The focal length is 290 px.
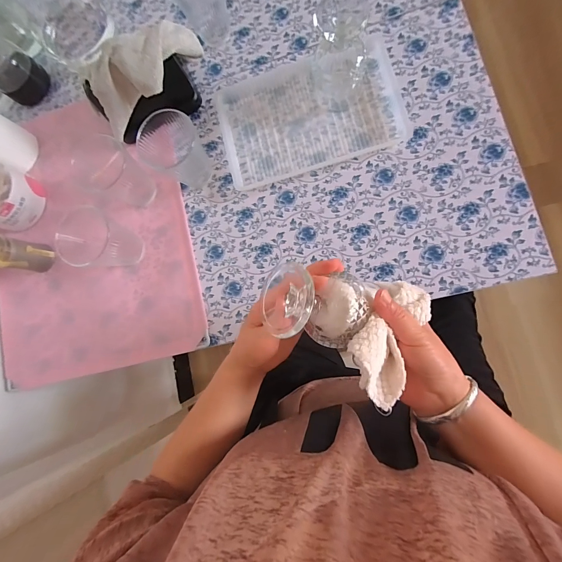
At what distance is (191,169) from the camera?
0.437 meters

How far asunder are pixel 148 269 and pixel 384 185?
0.357 meters

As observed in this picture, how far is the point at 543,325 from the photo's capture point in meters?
0.847

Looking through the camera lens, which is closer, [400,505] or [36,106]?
[400,505]

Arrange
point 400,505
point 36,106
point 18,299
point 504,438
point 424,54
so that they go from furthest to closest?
point 36,106 → point 18,299 → point 424,54 → point 504,438 → point 400,505

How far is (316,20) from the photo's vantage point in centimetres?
43.5

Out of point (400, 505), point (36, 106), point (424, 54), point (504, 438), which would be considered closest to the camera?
point (400, 505)

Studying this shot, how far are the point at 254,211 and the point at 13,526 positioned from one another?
436 millimetres

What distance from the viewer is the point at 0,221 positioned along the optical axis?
435mm

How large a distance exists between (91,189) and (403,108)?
0.474 metres

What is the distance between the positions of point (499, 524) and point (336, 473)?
0.094 m

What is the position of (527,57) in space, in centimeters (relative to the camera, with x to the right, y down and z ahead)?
(87.1, -79.2, 103.0)

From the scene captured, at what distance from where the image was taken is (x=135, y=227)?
44.5 centimetres

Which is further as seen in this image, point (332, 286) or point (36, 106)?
point (36, 106)

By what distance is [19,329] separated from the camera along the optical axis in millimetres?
441

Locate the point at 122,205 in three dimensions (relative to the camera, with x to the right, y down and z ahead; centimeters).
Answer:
(-24.2, -11.5, 44.5)

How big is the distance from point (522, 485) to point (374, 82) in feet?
1.564

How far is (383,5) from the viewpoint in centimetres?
41.7

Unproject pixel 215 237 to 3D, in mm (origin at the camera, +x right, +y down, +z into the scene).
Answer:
(-96, -64, 424)

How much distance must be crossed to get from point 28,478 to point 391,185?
564mm

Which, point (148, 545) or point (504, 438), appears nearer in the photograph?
point (148, 545)

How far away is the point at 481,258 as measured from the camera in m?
0.364

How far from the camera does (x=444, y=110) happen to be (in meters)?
0.391
